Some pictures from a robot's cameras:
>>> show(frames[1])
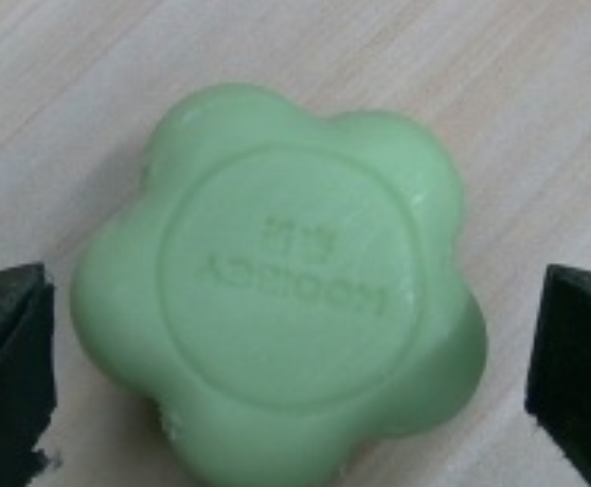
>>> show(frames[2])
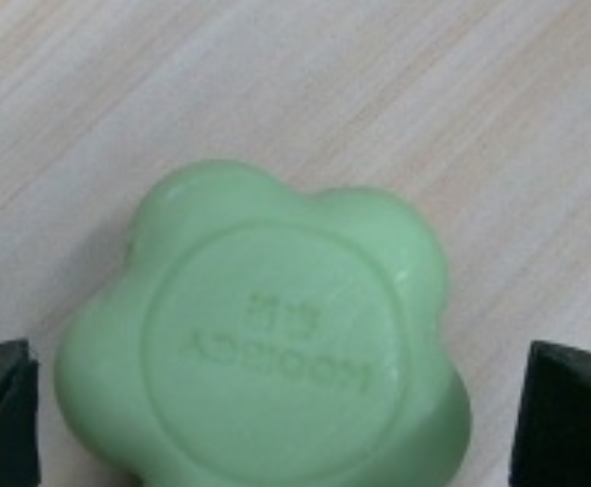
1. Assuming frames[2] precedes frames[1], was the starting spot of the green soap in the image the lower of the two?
yes
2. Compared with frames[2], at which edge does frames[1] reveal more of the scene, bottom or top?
bottom
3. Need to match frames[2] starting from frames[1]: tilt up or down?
up
